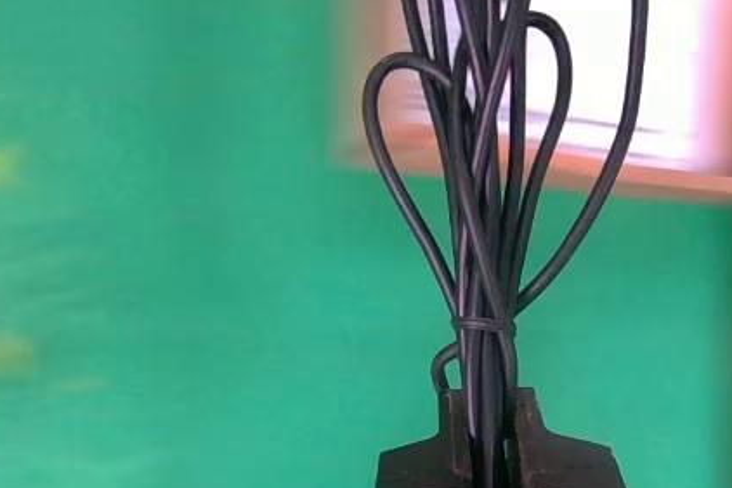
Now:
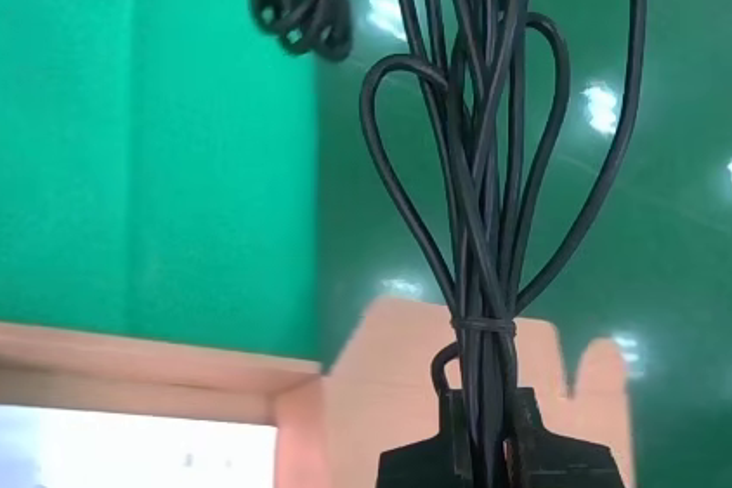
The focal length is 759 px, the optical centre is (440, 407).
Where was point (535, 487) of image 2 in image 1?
on the gripper
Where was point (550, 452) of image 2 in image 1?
on the gripper
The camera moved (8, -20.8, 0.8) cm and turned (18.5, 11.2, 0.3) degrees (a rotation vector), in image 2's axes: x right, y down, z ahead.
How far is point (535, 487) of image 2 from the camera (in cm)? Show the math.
In image 1: it moves with the camera, so can't triangulate
Depth by eye ≈ 12.3 cm
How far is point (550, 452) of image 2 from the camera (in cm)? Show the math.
In image 1: it moves with the camera, so can't triangulate
Depth by eye ≈ 13.4 cm
